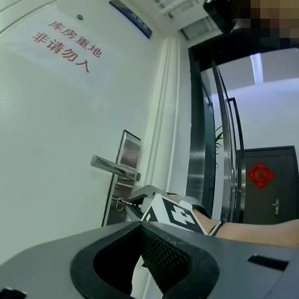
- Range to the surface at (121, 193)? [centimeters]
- About 30.6 centimeters from the camera.
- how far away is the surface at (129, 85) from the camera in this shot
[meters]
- 0.396 meters, roughly.
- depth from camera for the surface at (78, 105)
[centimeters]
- Around 25.6 centimeters.
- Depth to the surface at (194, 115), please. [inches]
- 29.0 inches, roughly.
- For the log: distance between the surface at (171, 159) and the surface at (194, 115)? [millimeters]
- 441 millimeters or so.
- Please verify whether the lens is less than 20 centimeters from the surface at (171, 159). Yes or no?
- no
